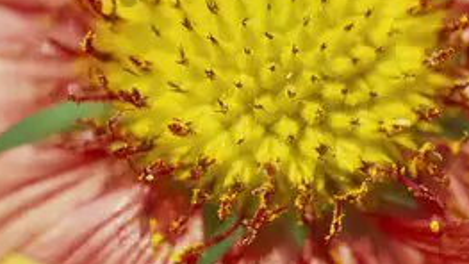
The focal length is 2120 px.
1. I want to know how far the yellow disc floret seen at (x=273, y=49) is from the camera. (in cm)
12.0 cm, roughly.
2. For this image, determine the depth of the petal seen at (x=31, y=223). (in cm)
The camera is 11.9 cm from the petal seen at (x=31, y=223).
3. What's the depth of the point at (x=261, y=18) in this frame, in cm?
12.1 cm.
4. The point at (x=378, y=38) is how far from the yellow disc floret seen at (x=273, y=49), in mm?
They're about 6 mm apart.
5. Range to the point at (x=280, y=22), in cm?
The point at (x=280, y=22) sits about 12.1 cm away.
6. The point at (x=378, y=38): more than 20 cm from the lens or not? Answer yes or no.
No.
